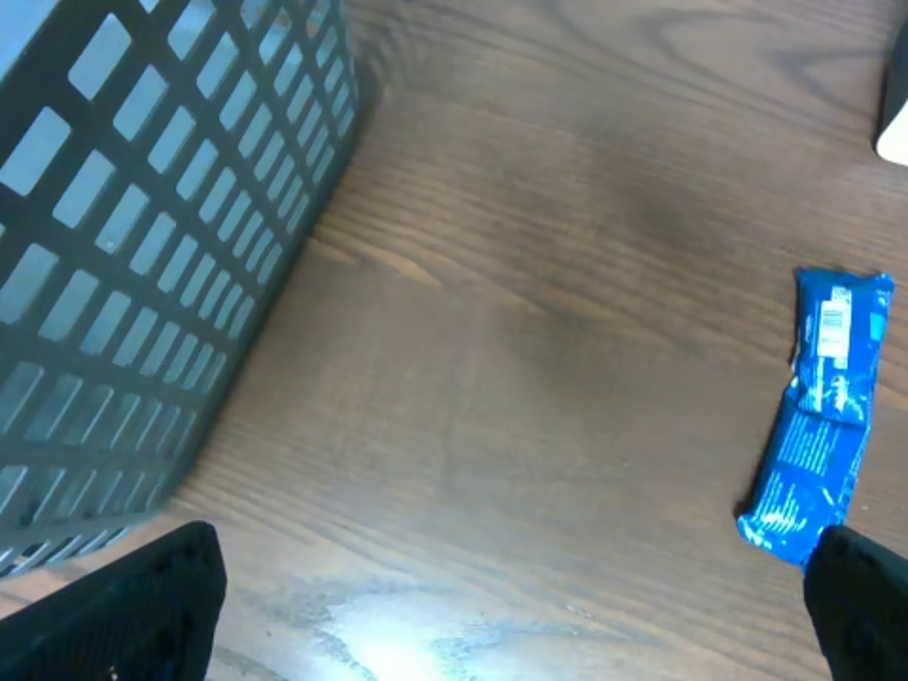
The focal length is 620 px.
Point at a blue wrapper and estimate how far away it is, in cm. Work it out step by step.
Pixel: (820, 437)
Edge pixels: (783, 558), (853, 275)
Size in the image = √((853 - 783)² + (558 - 275)²) = 292 px
True size ≈ 18.8 cm
Depth = focal length × true size / size in the image = 620 × 18.8 / 292 = 39.9 cm
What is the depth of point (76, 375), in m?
0.233
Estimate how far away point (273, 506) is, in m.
0.383
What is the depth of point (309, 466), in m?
0.390
